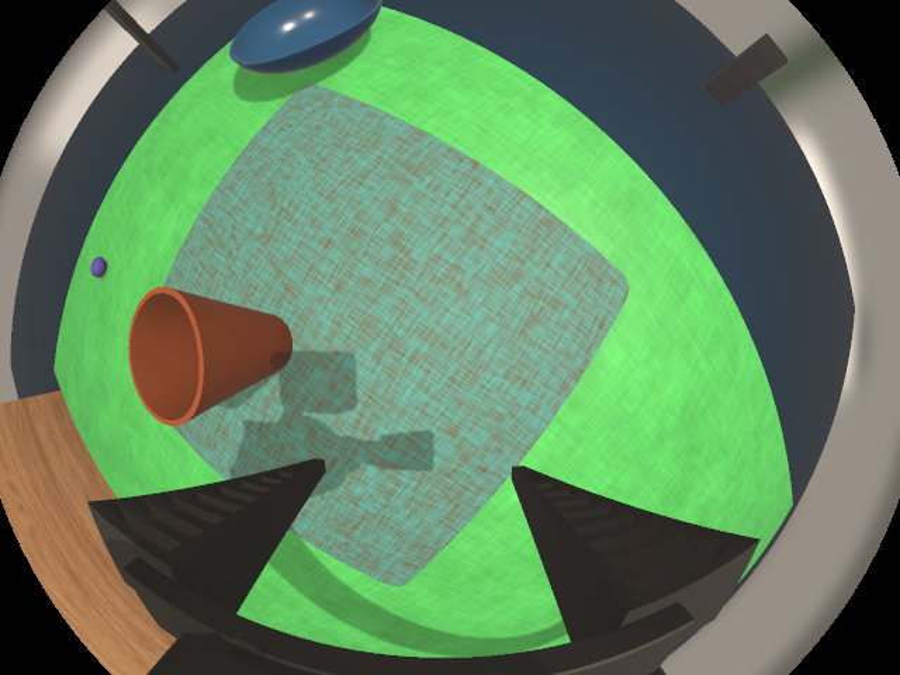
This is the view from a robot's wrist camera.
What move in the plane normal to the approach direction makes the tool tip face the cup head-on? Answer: 9.5 centimeters left and 4.9 centimeters up.
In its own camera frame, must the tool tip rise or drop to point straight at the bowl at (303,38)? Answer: Up.
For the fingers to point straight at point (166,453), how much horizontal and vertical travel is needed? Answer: 29.9 centimeters left and 7.6 centimeters down.
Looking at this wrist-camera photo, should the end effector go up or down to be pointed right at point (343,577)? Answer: Down.
